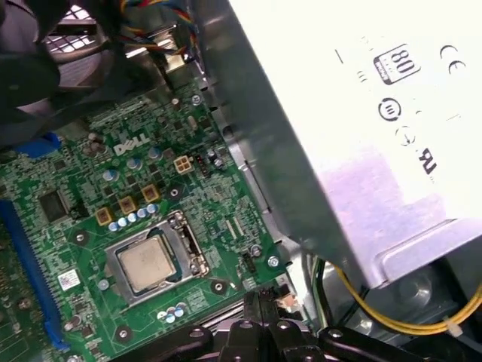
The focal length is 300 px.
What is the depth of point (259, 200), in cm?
22.4
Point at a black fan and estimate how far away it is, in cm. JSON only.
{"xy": [42, 93], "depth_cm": 13.7}
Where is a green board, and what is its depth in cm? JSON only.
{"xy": [213, 197], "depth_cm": 22.0}
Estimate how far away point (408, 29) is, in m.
0.08
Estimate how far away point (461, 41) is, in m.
0.08
